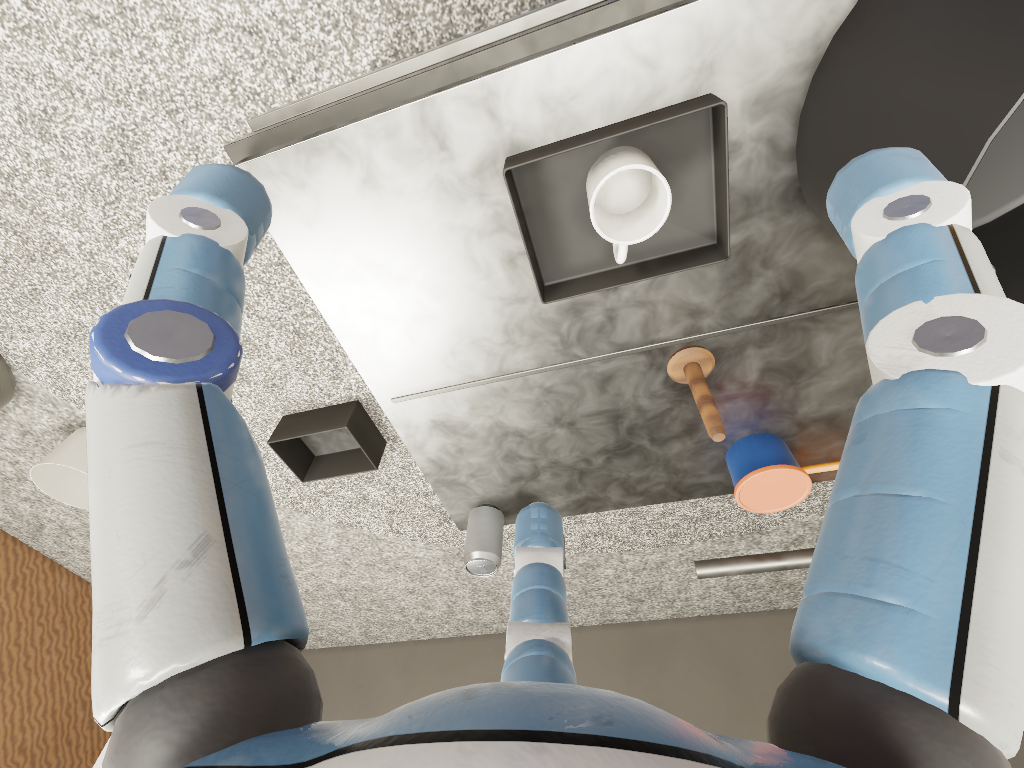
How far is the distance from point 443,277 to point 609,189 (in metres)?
0.251

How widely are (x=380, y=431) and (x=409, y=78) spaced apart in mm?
1561

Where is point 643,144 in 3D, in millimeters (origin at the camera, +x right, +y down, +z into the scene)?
(152, -277, 554)

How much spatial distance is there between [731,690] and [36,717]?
3720mm

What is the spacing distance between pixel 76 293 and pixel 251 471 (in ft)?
6.970

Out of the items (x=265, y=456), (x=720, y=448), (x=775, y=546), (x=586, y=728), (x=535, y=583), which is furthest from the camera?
(x=775, y=546)

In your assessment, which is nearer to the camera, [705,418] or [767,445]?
[705,418]

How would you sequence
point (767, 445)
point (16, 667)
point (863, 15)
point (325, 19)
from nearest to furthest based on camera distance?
point (863, 15), point (767, 445), point (325, 19), point (16, 667)

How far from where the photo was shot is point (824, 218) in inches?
21.12

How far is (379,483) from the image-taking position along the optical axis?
2181 mm

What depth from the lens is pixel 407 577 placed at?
271.6 cm

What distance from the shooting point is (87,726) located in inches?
109.60

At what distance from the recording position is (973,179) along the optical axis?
55.9 centimetres

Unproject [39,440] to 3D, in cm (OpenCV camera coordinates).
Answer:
(-207.4, 24.8, 210.1)

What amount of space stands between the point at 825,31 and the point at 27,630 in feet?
13.187

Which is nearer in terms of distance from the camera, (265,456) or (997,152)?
(997,152)

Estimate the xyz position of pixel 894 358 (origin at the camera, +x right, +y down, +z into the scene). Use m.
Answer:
(0.052, -0.003, 0.065)

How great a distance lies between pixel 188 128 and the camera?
1.261 m

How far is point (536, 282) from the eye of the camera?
2.039 feet

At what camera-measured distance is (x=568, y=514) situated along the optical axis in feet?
3.353

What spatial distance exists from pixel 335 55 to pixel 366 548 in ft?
7.204

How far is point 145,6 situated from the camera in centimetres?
109.9

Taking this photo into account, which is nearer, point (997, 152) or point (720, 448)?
point (997, 152)
